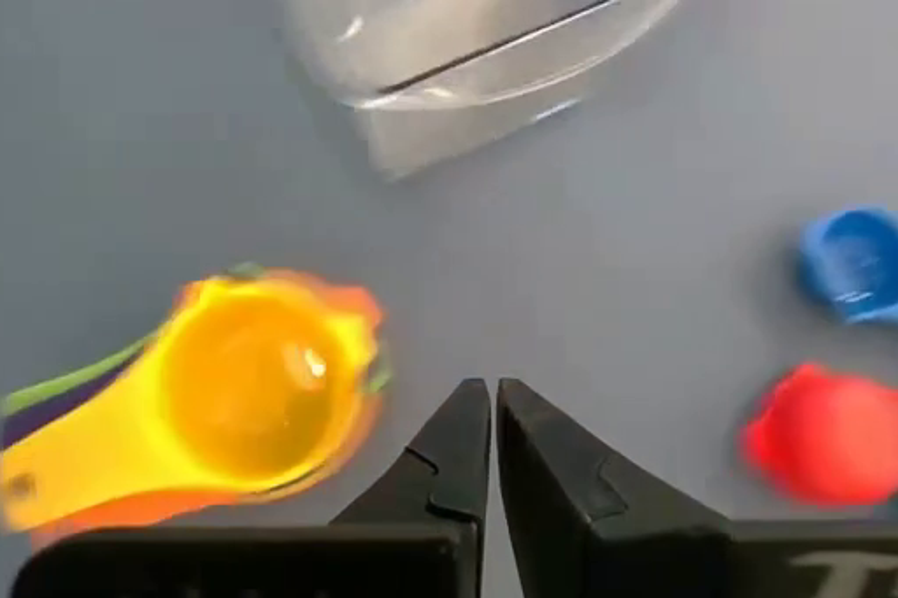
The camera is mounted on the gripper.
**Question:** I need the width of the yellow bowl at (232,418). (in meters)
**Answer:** 0.069

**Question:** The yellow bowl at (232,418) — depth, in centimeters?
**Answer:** 21.3

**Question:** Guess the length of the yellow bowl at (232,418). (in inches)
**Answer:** 4.9

